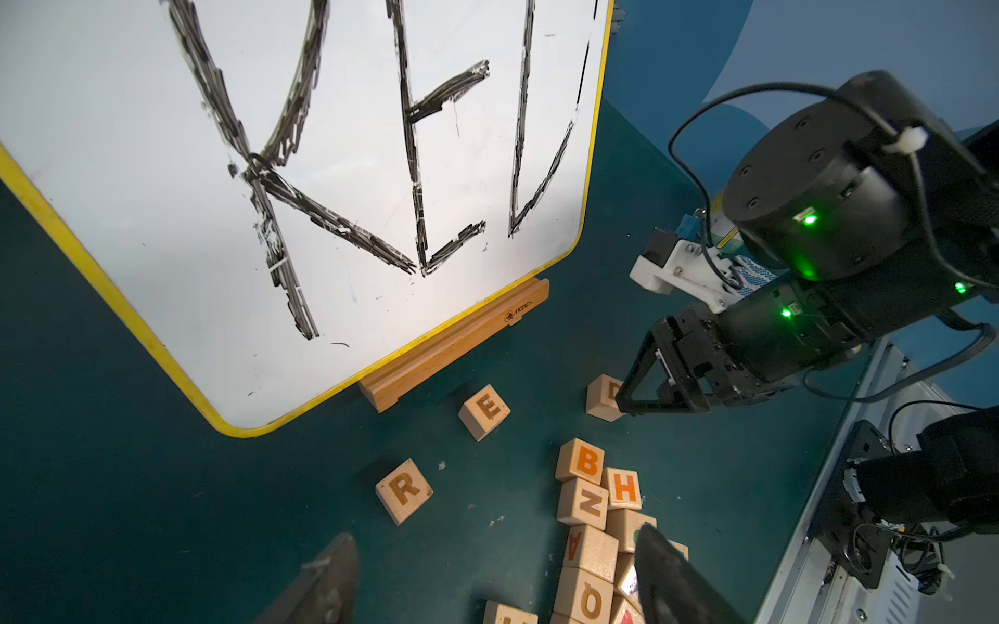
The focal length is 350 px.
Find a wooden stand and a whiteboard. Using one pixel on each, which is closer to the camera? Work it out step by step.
Wooden stand: pixel (414, 367), depth ~ 25.5 cm
Whiteboard: pixel (296, 174), depth ~ 16.7 cm
Depths: 16.7 < 25.5
Answer: whiteboard
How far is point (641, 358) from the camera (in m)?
0.283
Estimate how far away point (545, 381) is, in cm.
34.4
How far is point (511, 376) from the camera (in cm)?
33.6
